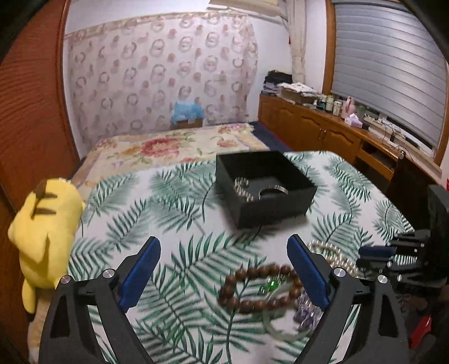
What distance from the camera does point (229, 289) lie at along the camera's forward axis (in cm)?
16.3

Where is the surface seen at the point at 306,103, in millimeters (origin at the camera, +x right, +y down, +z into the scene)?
(851, -909, 1489)

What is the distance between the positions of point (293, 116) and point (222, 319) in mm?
1887

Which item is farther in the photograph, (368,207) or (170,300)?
(368,207)

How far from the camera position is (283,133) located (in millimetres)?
1840

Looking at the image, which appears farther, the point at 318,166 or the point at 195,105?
the point at 195,105

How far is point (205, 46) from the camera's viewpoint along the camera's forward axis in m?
1.464

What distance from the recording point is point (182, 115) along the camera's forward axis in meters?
1.832

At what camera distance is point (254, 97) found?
206.6cm

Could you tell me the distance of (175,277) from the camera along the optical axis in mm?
181

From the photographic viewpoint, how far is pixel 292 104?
1582 millimetres

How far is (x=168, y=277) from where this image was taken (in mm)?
180

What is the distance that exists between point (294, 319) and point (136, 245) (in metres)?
0.223

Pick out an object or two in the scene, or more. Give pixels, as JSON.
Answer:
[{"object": "wooden bead bracelet", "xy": [260, 289]}]

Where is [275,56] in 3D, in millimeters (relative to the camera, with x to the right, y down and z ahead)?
(690, -1808, 1721)

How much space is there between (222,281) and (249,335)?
73mm

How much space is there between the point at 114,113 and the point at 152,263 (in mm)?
2126
